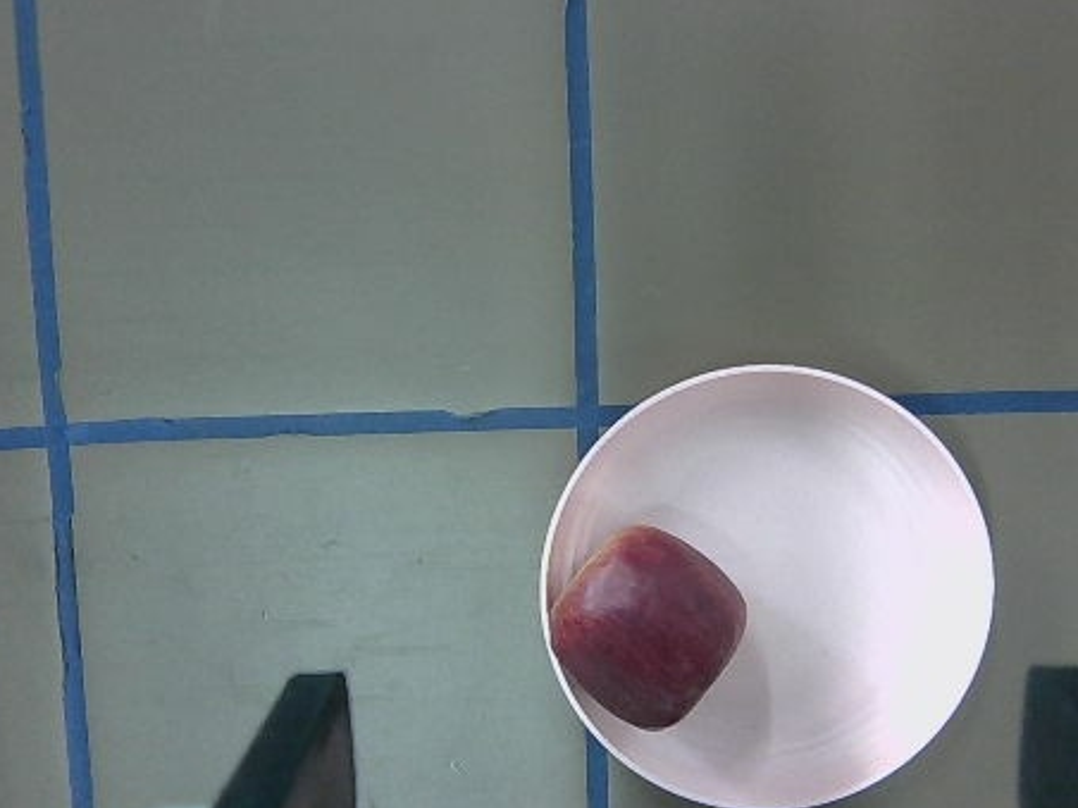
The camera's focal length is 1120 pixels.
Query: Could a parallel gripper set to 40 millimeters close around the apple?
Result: no
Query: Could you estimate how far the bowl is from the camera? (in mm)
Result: 503 millimeters
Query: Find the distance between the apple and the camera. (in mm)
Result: 433 millimeters
